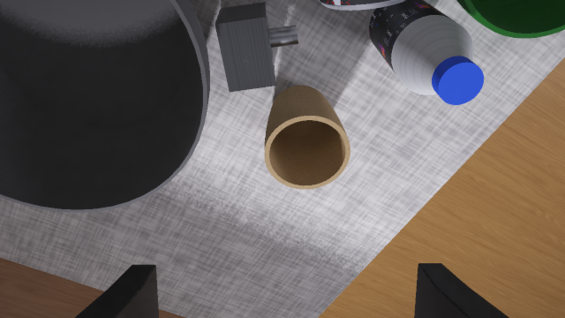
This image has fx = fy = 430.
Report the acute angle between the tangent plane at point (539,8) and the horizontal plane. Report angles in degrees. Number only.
80
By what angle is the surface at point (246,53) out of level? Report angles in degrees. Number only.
0
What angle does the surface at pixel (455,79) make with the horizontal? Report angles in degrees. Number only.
0
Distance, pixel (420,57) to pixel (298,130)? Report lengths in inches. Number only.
7.5
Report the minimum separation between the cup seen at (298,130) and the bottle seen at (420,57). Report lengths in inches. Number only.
2.5
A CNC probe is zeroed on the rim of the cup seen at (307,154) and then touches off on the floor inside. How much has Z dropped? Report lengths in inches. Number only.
3.3
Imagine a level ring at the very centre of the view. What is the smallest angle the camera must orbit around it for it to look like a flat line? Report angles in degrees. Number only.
58
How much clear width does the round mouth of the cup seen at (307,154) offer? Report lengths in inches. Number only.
2.8
